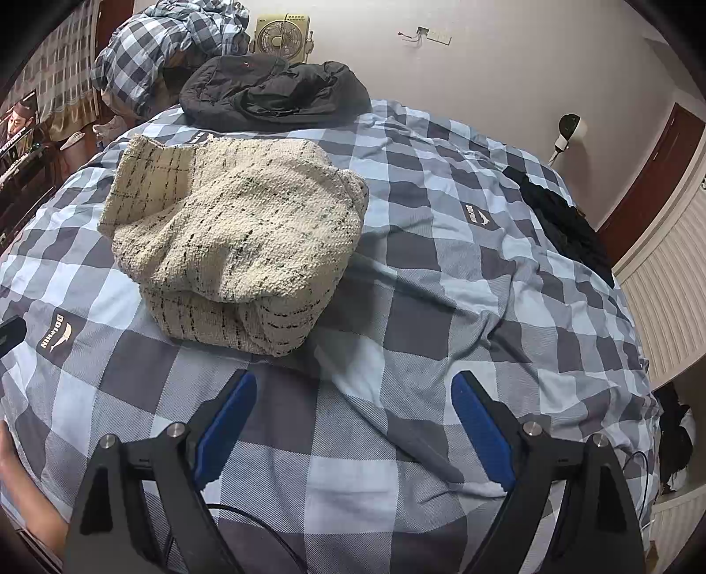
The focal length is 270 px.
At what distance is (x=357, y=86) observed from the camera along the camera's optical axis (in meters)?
0.601

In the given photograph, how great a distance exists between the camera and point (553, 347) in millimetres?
338

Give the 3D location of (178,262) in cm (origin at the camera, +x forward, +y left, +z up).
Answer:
(17.6, 13.5, 3.0)

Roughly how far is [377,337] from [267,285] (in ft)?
0.514

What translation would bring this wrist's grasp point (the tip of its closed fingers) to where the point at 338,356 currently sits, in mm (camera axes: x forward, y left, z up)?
(133, 17, -17)

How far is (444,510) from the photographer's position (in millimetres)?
194

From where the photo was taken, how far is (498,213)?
1.689 feet

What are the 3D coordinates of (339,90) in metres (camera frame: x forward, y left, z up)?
(0.568, 0.039, 0.564)

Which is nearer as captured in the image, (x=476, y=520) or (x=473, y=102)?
(x=476, y=520)

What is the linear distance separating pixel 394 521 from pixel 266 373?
18.4cm

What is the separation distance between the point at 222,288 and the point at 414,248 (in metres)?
0.277

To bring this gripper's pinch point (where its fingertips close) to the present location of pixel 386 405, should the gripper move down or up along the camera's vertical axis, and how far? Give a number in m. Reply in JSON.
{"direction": "down", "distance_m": 0.064}

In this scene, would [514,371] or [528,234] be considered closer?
[514,371]

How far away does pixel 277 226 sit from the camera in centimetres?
19.0

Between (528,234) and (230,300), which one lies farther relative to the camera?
(528,234)

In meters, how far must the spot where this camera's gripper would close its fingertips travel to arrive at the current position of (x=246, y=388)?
0.053

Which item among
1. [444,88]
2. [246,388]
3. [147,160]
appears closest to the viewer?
[246,388]

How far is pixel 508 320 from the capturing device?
34.7 cm

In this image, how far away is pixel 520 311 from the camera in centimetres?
36.1

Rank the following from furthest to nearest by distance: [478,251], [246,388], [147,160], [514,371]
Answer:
[478,251]
[514,371]
[147,160]
[246,388]

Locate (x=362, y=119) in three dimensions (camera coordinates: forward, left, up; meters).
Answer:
(0.644, -0.022, 0.513)

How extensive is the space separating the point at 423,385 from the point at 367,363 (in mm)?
66

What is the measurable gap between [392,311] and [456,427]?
0.150m

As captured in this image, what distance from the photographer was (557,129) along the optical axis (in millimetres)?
1356

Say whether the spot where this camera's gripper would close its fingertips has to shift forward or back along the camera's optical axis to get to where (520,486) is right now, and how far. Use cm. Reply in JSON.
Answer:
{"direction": "back", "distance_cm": 8.2}

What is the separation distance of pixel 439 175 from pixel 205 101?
0.638 metres

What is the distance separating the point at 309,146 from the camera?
0.859ft
